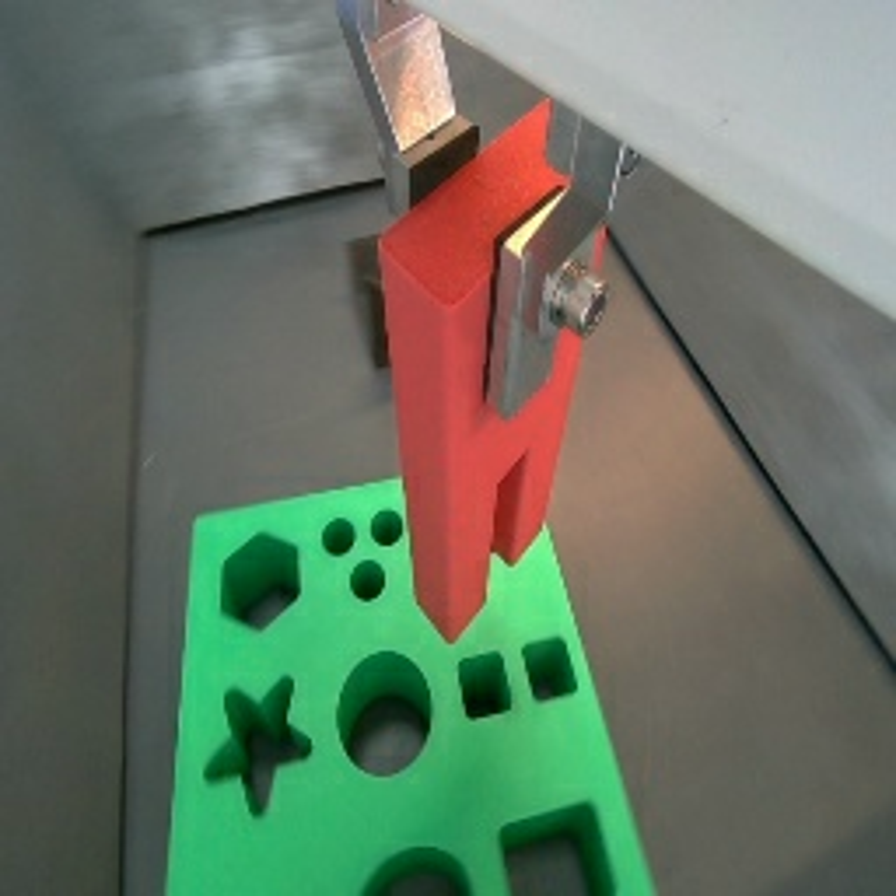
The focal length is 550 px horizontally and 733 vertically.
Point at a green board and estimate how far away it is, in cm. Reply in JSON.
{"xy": [306, 631], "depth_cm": 32.5}
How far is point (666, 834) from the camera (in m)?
0.320
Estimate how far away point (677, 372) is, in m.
0.509
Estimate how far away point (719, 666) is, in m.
0.371
